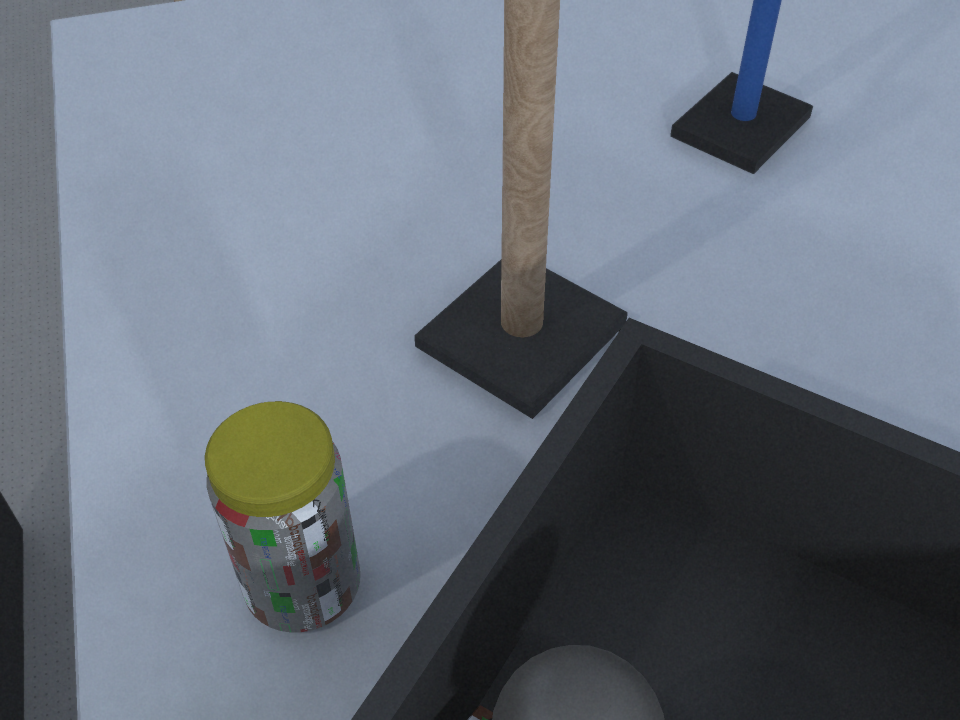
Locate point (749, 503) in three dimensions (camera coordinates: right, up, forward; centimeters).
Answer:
(14.9, -7.9, 60.8)

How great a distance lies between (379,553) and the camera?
624 mm

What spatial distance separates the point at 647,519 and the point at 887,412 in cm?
17.8

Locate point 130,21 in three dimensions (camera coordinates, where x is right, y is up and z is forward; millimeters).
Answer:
(-314, 304, 986)

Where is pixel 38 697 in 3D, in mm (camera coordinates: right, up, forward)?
(-547, -418, 1362)

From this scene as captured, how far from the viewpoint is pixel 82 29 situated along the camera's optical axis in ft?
3.21

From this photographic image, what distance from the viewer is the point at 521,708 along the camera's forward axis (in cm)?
42.8

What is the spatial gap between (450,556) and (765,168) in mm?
415

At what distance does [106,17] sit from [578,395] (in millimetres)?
674

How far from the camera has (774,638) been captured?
585 millimetres

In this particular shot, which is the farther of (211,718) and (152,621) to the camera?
(152,621)

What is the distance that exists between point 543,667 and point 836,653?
0.22 m

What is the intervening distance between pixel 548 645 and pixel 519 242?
0.758 ft

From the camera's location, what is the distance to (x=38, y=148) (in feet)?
6.81

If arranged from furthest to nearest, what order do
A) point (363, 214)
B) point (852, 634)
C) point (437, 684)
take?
point (363, 214) > point (852, 634) > point (437, 684)

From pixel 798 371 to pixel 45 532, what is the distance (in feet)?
3.82

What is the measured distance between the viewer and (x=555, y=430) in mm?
530

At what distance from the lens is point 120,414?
691 mm

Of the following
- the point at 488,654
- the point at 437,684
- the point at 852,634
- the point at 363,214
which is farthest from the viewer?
the point at 363,214

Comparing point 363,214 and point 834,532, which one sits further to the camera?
point 363,214

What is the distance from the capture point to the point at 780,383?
548 millimetres

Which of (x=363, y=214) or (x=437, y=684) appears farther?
(x=363, y=214)

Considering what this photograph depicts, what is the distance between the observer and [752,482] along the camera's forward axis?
594mm
